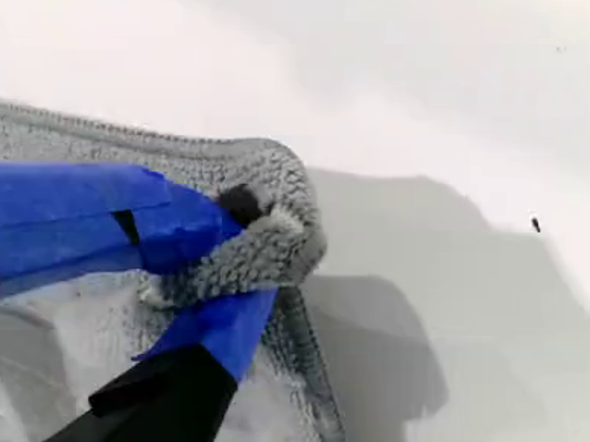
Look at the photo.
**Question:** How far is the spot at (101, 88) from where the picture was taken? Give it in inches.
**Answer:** 8.2

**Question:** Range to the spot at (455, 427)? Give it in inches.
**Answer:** 6.5

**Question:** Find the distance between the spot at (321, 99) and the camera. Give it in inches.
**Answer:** 6.6

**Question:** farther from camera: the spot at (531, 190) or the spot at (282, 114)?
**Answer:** spot at (282, 114)

